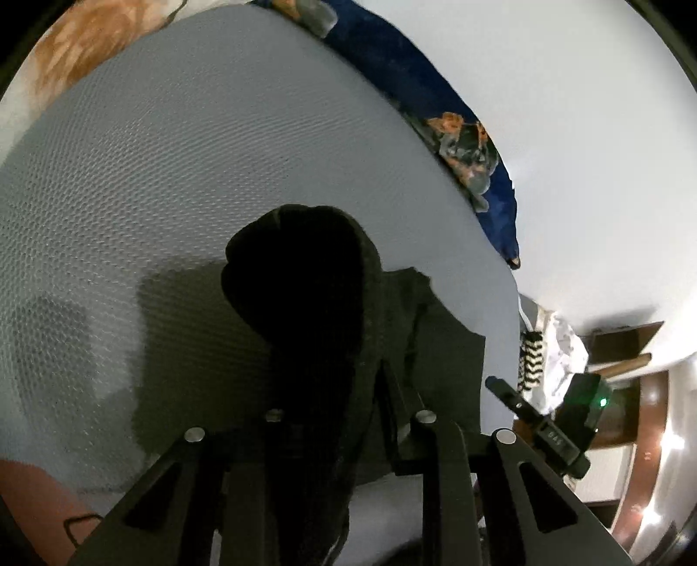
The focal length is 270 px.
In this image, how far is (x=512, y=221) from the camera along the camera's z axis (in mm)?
647

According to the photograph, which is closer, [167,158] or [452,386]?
[167,158]

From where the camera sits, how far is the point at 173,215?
15.3 cm

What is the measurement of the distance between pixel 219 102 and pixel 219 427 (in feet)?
0.902

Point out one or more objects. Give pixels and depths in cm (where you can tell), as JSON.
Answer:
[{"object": "black pants", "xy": [301, 270]}, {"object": "grey bed", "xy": [174, 153], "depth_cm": 15.4}]

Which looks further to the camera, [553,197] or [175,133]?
[553,197]

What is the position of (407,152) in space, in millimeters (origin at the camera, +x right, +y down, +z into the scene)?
(101, -246, 411)

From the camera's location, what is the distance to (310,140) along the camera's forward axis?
256mm

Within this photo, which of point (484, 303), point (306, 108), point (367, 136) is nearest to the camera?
point (306, 108)

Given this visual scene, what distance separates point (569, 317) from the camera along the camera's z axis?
116.5 centimetres

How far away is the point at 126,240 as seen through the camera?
5.07 inches

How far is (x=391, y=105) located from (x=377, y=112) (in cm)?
8.0

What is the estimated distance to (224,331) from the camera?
0.169m

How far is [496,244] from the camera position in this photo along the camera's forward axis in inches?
27.27

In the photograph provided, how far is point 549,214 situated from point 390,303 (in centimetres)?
72.8

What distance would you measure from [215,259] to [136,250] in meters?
0.060

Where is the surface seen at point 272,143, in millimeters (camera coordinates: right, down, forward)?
(-73, -144, 220)

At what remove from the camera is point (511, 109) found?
0.410m
